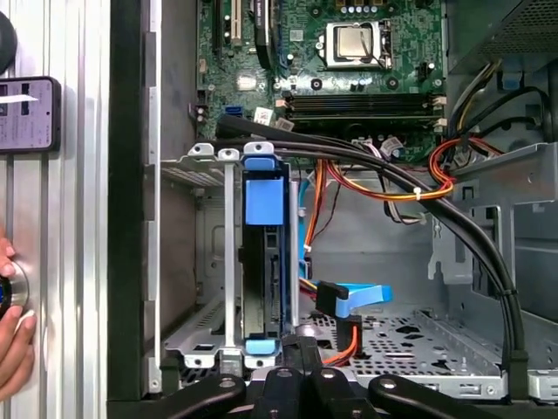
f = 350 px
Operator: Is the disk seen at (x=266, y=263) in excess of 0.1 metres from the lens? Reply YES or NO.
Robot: YES
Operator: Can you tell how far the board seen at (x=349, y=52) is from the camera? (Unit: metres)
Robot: About 0.333 metres
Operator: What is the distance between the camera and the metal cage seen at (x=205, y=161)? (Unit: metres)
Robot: About 0.216 metres
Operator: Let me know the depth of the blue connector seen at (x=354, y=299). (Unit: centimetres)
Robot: About 15.4 centimetres
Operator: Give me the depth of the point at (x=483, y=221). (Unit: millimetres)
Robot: About 333 millimetres
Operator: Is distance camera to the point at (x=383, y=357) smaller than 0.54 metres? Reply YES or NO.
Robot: YES
